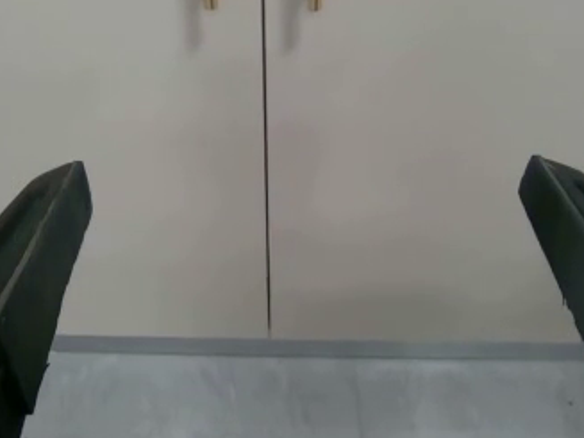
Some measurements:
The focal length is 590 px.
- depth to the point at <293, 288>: 71.6 cm
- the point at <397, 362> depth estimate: 87.2 cm
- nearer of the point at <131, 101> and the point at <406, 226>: the point at <131, 101>
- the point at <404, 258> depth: 68.2 cm
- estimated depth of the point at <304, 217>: 63.8 cm
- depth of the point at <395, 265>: 69.1 cm
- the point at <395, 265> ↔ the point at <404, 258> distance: 1.5 cm
